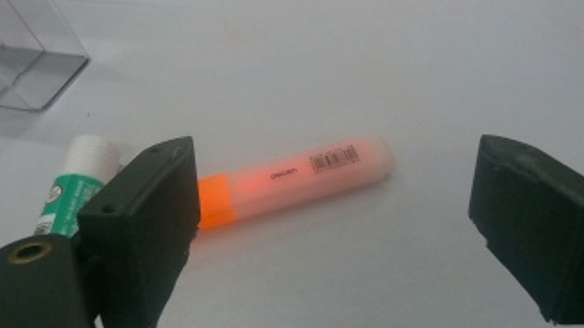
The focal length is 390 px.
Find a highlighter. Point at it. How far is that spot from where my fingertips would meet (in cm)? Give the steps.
Where the fingertips would meet: pixel (338, 185), depth ~ 11.2 cm
Highlighter: pixel (294, 180), depth ~ 18.5 cm
Ahead = object depth - fingertip depth = 18.5 - 11.2 = 7.3 cm
Right of the fingertips ~ -1.5 cm
Down from the fingertips ~ 0.2 cm
Straight-line distance = sqrt(ahead**2 + right**2 + down**2) = sqrt(7.3**2 + (-1.5)**2 + 0.2**2) = 7.5 cm
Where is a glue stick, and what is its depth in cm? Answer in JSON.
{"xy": [77, 187], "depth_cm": 18.2}
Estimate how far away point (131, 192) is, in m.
0.073
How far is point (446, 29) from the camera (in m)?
0.270
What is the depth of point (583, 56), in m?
0.242
